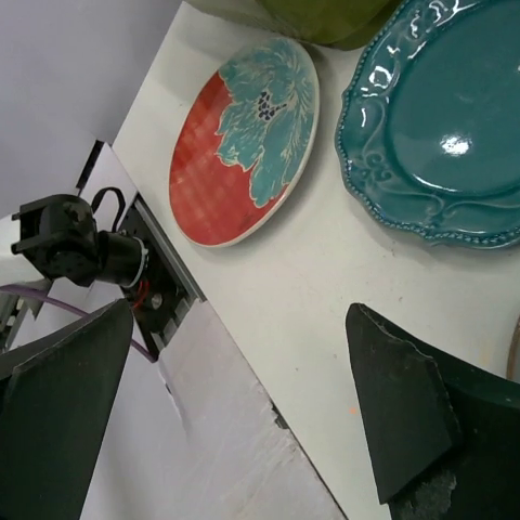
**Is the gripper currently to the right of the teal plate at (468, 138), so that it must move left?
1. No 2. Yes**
1.

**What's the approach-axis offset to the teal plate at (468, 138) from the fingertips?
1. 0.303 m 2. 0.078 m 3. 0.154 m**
3.

